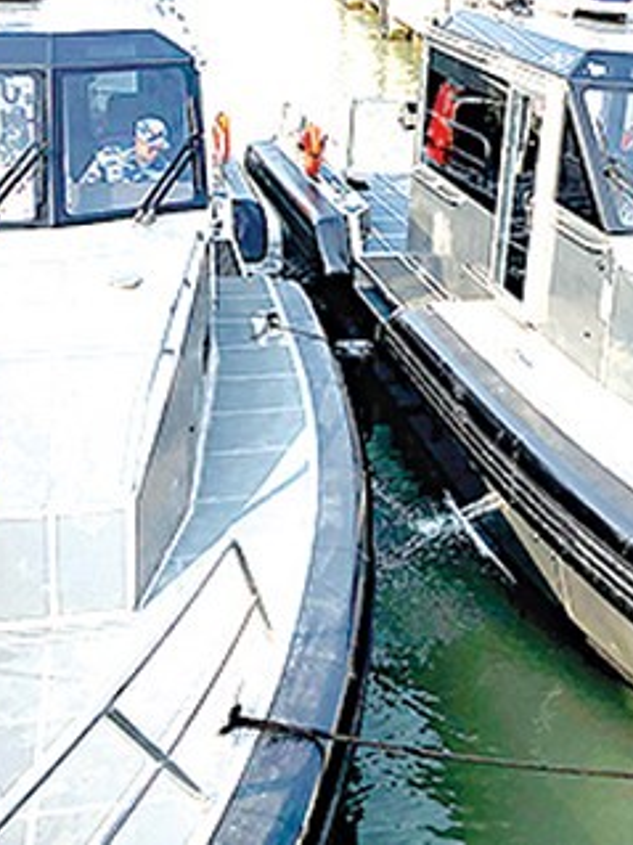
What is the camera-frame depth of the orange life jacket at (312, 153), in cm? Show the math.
Edges: (315, 123), (307, 175)
Actual size across the view ≈ 35.8 cm
Apparent size = sqrt((315 - 307)^2 + (175 - 123)^2) = 53 px
Focal length ≈ 1290 px
Distance = focal length * actual size / apparent size = 1290 * 35.8 / 53 = 871.4 cm
